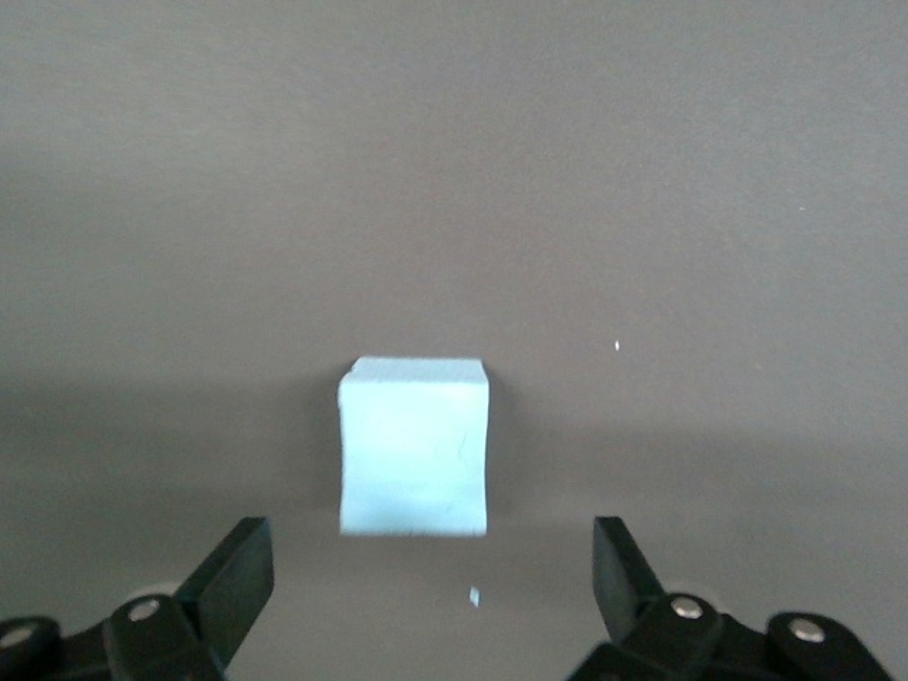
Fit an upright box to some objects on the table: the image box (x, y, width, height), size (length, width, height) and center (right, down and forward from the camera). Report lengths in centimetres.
light blue foam block: [339, 358, 150, 177], [6.5, 5.7, 5.8], [-1.7, 4.2, 24.4] cm

